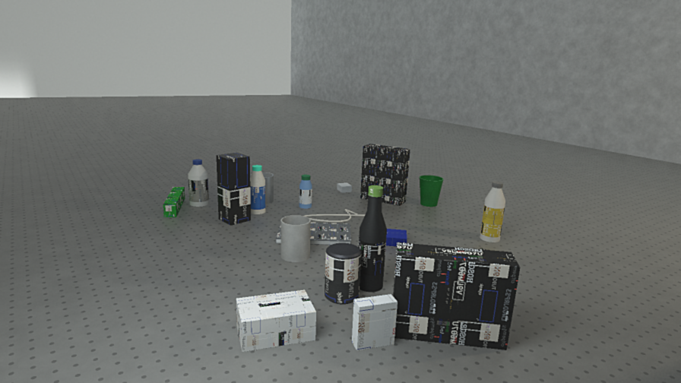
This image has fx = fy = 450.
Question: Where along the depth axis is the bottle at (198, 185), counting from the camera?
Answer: 1.5m

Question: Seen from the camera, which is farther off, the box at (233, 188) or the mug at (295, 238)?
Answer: The box

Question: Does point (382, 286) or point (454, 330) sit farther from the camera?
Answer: Point (382, 286)

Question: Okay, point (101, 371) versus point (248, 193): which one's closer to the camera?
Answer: Point (101, 371)

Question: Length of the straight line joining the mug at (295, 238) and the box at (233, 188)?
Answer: 0.3m

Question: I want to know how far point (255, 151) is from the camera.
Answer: 2.4m

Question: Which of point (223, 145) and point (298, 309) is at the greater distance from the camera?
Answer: Point (223, 145)

